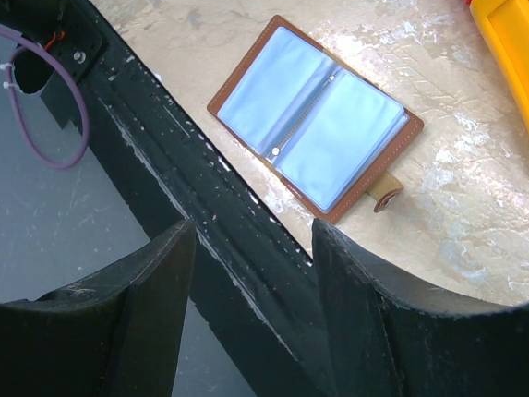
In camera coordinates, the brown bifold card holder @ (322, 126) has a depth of 27.9 centimeters.
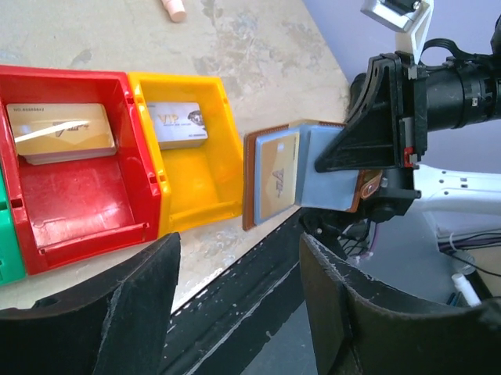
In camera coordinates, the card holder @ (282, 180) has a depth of 31.7 centimeters.
